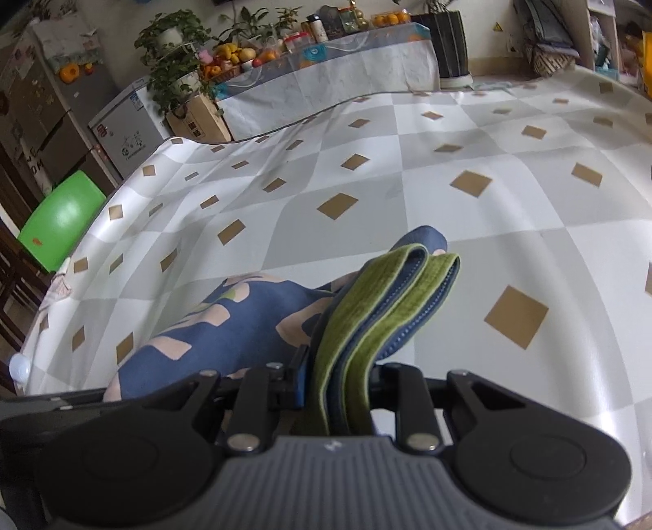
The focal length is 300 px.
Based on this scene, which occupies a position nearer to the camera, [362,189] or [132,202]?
[362,189]

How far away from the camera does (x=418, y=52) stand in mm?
1192

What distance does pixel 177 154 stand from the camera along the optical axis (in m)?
0.864

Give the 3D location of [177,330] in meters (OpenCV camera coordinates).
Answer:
(-0.101, 0.032, 0.176)

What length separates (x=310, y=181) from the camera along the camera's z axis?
53.7 centimetres

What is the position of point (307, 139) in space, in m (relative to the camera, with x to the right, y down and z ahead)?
(-0.063, -0.346, 0.685)

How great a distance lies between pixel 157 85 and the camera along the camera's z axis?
1280 mm

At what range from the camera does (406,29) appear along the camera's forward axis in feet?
3.629

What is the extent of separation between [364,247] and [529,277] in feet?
0.551

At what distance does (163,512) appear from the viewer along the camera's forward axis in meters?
0.033

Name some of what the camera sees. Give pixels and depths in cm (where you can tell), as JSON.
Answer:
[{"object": "doubled green waistband", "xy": [379, 314], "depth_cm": 11.9}, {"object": "covered side table", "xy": [346, 81], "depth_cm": 136.4}, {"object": "patterned blue cloth", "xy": [228, 326], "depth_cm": 19.1}, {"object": "green chair", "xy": [61, 220]}]

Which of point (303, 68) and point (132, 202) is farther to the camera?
point (303, 68)

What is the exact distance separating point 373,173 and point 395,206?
164 mm

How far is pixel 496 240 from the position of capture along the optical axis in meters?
0.262

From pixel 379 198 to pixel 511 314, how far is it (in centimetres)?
21.7

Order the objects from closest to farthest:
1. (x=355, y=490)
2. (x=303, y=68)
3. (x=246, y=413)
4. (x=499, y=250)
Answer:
(x=355, y=490) → (x=246, y=413) → (x=499, y=250) → (x=303, y=68)

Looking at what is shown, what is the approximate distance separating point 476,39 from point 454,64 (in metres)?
0.403

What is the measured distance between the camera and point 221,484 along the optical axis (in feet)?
0.139
